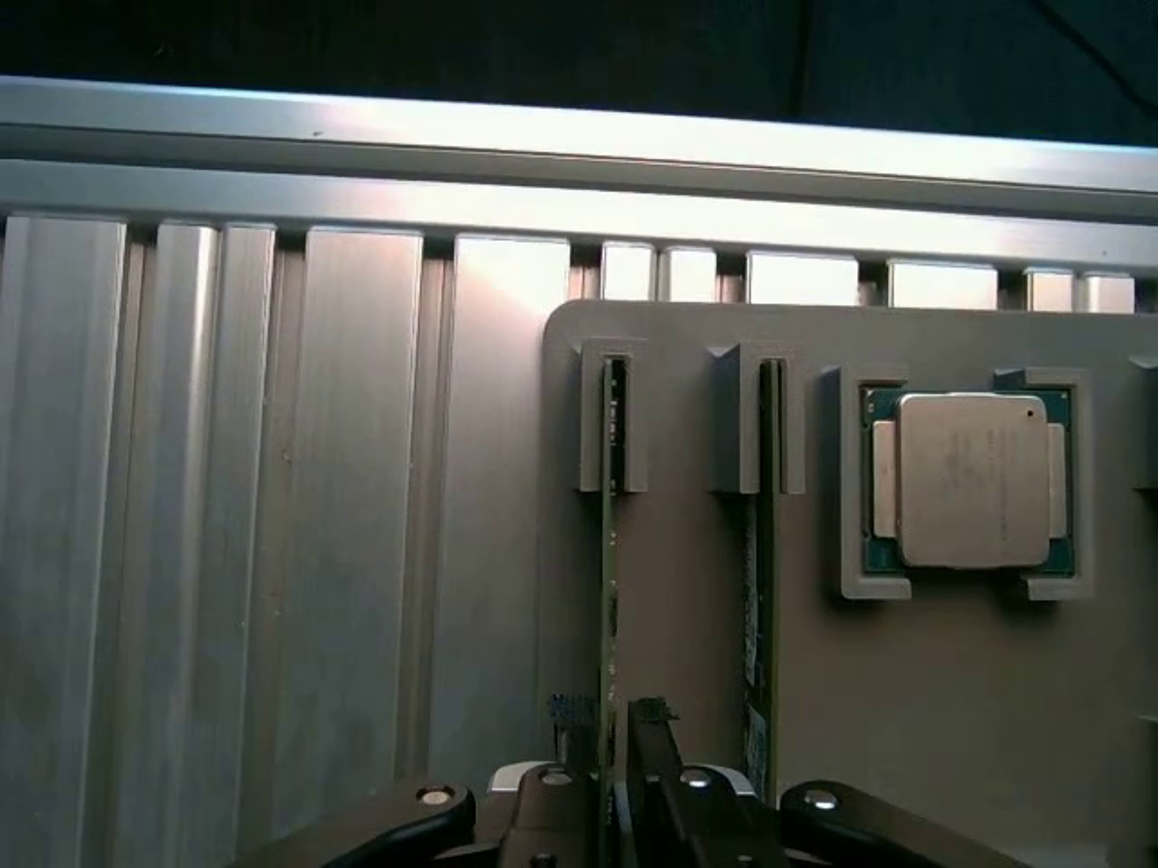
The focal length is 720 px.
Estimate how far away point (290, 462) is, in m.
0.188
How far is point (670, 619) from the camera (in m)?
0.182
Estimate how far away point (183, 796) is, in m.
0.182
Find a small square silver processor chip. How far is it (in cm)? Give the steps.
Position in the image: (970, 451)
Endpoints: (972, 395), (972, 568)
Apparent span = 568 - 395 = 173 px
Physical span ≈ 4.2 cm
Distance from the camera = focal length · physical span / apparent span = 720 · 4.2 / 173 = 17.5 cm
